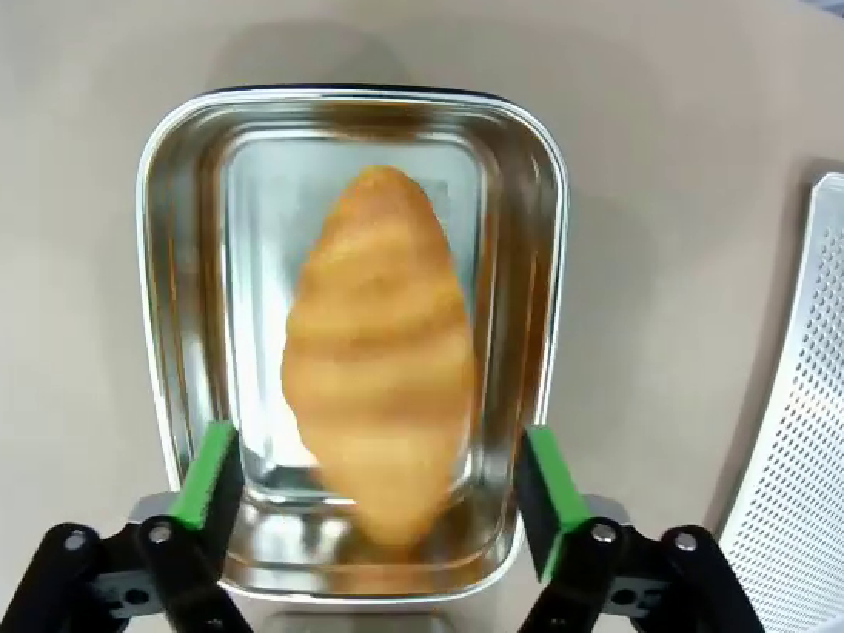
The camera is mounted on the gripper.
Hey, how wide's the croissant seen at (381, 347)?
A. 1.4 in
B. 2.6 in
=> B
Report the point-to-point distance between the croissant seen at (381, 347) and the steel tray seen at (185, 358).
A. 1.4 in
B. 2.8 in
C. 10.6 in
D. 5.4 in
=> B
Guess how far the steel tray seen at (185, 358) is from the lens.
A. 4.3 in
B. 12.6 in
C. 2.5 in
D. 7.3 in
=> D
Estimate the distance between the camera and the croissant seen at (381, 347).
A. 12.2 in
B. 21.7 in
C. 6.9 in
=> C
